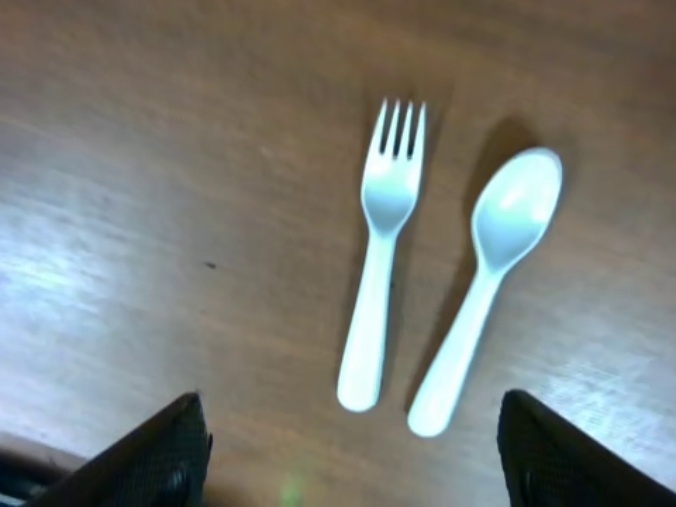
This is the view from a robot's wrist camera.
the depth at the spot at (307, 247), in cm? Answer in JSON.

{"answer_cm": 22.7}

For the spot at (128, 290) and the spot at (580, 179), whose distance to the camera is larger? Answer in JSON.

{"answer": "spot at (128, 290)"}

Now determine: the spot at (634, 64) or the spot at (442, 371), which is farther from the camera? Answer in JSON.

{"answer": "spot at (442, 371)"}

